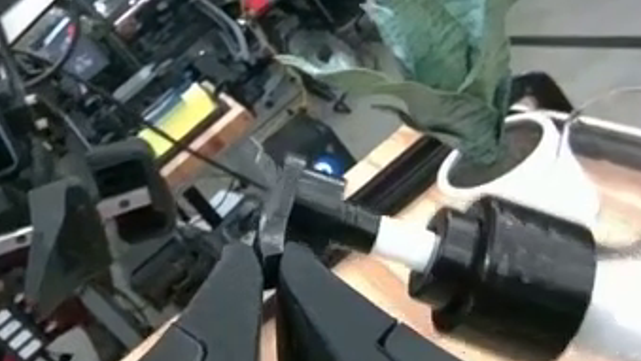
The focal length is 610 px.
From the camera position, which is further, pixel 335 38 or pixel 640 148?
pixel 335 38

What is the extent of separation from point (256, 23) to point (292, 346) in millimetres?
4591

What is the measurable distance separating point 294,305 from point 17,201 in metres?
0.29

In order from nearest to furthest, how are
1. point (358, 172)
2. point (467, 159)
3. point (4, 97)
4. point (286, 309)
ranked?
point (286, 309), point (4, 97), point (467, 159), point (358, 172)

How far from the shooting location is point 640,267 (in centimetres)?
43.5

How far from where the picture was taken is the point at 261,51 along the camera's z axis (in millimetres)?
4525

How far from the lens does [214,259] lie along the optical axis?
2.137 feet

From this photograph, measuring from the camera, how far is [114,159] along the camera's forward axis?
0.33 metres

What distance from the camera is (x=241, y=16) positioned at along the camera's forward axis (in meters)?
4.61

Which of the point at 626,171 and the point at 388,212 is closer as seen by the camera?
the point at 626,171

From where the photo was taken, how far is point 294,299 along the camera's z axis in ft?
0.28

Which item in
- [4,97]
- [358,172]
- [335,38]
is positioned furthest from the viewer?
[335,38]

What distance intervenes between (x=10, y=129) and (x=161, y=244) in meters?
0.31

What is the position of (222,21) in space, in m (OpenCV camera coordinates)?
(-0.763, -1.220, 4.643)

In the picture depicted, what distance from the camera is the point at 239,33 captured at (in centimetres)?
456.6

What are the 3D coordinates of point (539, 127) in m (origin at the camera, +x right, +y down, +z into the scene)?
(0.163, -0.041, 0.498)

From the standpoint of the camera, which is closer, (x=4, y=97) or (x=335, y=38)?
(x=4, y=97)

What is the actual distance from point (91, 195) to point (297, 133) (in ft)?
7.10

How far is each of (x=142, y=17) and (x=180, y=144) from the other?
3397 millimetres

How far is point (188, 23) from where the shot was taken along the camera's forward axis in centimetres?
473.7

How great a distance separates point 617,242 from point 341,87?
0.22 metres

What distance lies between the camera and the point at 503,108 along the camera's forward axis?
0.49m

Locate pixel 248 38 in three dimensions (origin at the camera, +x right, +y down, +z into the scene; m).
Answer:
(-0.549, -1.062, 4.560)
